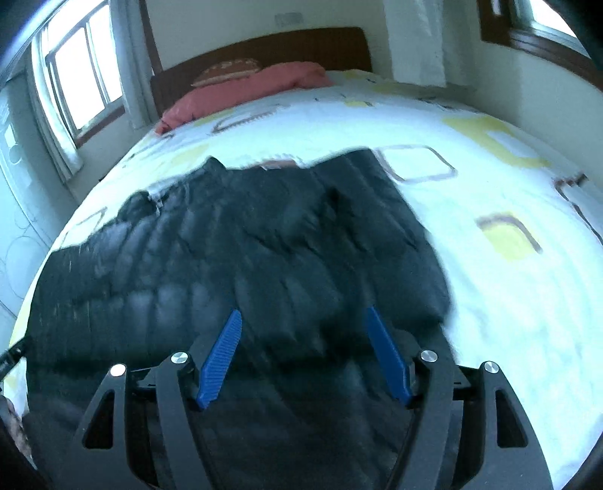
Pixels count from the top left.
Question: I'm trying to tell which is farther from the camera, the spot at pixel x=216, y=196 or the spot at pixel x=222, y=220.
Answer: The spot at pixel x=216, y=196

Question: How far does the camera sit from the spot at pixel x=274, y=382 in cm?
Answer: 12.1 cm

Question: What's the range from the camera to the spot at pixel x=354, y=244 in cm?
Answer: 16.6 cm

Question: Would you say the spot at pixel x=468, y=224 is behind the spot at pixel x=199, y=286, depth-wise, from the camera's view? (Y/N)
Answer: Y

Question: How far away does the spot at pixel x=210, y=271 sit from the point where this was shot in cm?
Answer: 16.9 cm

